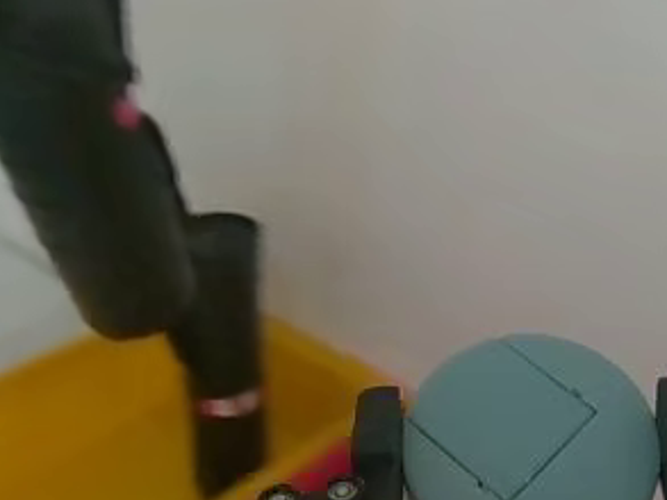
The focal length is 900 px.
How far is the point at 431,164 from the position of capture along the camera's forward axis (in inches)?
16.84

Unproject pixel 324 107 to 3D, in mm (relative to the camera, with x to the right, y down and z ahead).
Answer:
(-3, -73, 467)

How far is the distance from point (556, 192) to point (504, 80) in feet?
0.176

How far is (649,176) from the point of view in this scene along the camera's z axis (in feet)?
1.128

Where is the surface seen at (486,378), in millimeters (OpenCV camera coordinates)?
(30, 25, 175)

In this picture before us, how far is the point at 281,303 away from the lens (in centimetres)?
55.7

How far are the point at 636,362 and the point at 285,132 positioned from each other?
22.6cm

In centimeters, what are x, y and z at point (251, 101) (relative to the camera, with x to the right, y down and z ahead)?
(-4.4, -8.3, 50.9)

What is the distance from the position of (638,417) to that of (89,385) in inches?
17.00

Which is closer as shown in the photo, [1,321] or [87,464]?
[87,464]

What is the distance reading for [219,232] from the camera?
0.443 meters

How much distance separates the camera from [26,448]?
536 millimetres

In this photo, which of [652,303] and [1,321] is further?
[1,321]

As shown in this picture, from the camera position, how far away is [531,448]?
0.163 m

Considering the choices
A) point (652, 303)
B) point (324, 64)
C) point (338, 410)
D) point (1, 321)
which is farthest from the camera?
point (1, 321)

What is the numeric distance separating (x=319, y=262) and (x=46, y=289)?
0.271 meters

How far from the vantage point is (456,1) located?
15.16 inches

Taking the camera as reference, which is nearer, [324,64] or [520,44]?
[520,44]

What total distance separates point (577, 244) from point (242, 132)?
0.727ft

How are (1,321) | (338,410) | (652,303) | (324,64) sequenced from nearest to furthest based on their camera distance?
(652,303) < (324,64) < (338,410) < (1,321)

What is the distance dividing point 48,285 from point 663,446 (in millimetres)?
606

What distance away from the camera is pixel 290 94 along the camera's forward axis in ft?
1.583

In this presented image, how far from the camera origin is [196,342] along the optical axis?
44.3cm
